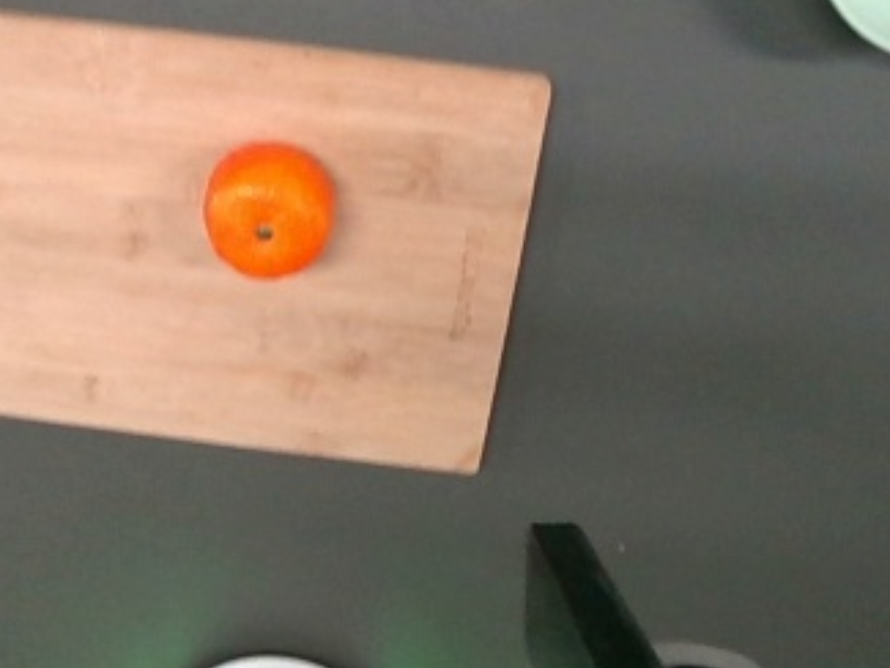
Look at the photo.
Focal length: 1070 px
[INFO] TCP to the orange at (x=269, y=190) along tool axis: 36.2cm
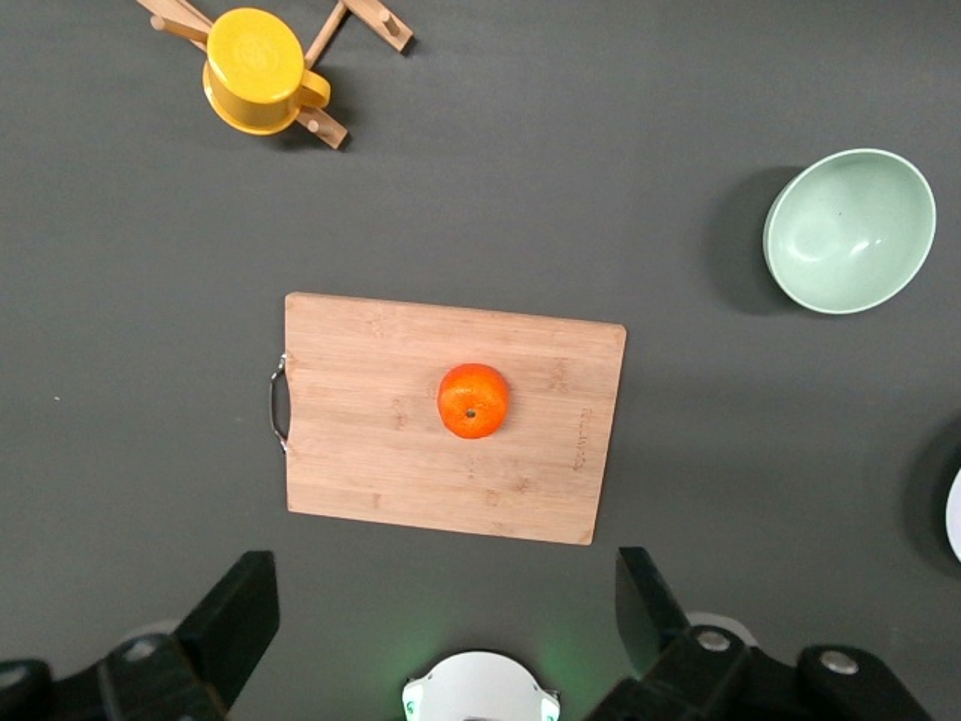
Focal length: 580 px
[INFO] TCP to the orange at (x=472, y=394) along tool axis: 35.9cm
